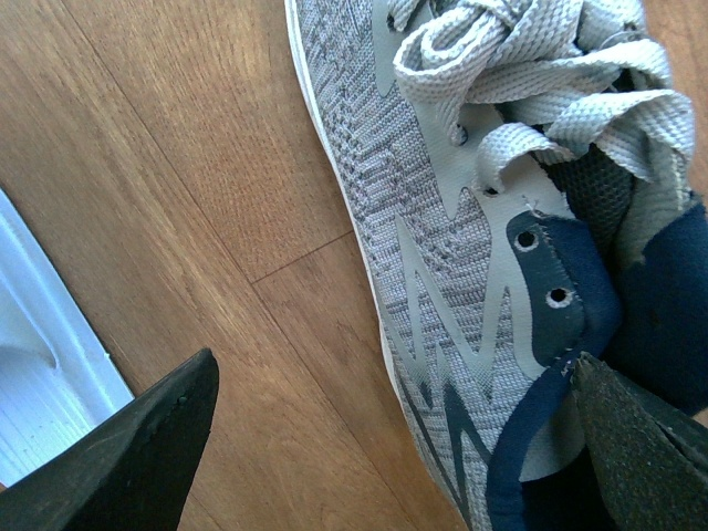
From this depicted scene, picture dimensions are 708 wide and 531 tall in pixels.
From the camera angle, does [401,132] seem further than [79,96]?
No

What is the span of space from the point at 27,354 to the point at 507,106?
0.204 m

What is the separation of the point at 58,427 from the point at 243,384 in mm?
92

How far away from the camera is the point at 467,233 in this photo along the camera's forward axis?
0.097 m

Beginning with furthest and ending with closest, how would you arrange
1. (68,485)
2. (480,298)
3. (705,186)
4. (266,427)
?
(266,427) → (705,186) → (480,298) → (68,485)

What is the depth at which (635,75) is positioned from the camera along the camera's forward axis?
78 mm

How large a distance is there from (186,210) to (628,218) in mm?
164

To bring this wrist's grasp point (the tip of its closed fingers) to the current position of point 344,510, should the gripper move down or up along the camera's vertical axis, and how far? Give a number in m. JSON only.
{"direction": "down", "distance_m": 0.114}

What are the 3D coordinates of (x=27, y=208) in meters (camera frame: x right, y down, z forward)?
(-0.145, -0.028, 0.194)

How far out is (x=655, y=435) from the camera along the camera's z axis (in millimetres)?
75

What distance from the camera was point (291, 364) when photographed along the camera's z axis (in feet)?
0.708

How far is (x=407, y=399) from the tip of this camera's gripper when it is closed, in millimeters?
45

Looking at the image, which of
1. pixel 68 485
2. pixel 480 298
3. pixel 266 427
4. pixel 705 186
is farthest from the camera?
pixel 266 427

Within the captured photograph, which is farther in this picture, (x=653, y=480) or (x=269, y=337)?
(x=269, y=337)

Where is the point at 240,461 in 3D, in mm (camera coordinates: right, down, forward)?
(-61, 104, 239)

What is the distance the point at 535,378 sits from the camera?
0.096 metres

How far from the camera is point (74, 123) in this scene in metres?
0.181

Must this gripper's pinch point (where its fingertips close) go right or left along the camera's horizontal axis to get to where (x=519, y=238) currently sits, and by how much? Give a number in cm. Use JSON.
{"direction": "right", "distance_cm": 2.5}

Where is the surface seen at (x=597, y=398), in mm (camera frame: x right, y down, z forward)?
(51, 26, 91)

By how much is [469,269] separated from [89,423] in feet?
0.638

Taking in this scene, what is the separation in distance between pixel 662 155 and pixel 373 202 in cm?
6.6

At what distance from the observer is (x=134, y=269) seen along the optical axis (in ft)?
0.662

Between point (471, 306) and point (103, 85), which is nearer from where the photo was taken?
point (471, 306)

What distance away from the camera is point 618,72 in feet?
0.255

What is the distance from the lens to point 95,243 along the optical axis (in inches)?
7.82

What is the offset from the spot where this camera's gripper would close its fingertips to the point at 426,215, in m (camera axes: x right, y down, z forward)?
(0.009, -0.035, 0.003)

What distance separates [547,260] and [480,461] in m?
0.055
